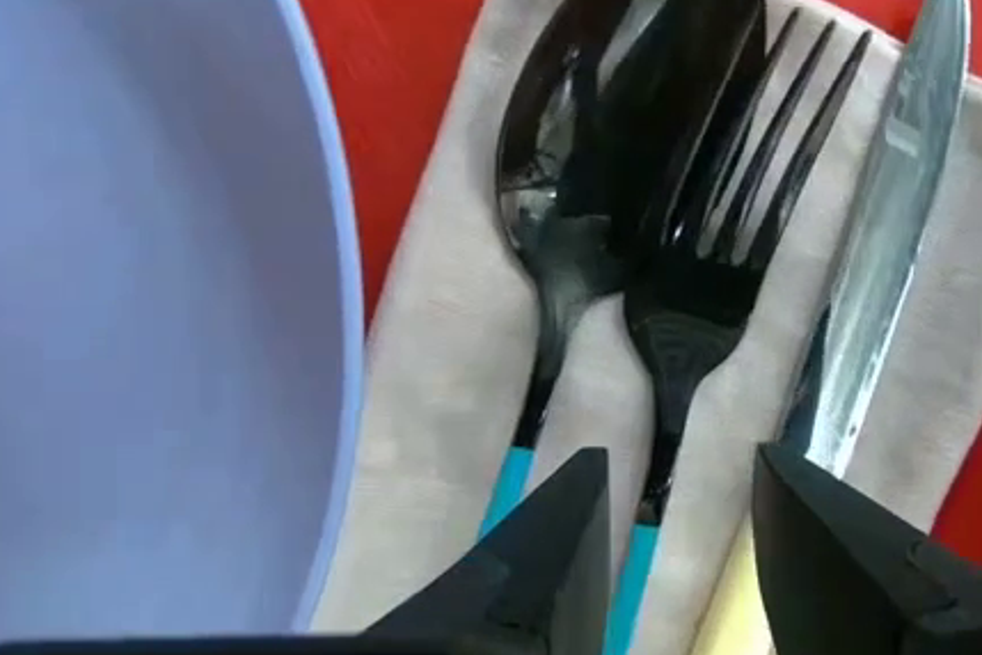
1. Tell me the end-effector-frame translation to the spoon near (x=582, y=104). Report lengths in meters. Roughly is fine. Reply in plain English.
In the end effector's own frame, reaching the spoon near (x=582, y=104) takes a move of 0.01 m to the left, 0.05 m up and 0.04 m forward.
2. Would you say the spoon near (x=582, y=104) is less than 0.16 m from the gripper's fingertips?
Yes
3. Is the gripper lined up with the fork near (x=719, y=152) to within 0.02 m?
No
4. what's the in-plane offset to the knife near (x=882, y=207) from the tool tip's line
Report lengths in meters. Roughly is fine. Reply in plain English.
Shift it 0.04 m to the right and 0.03 m up.
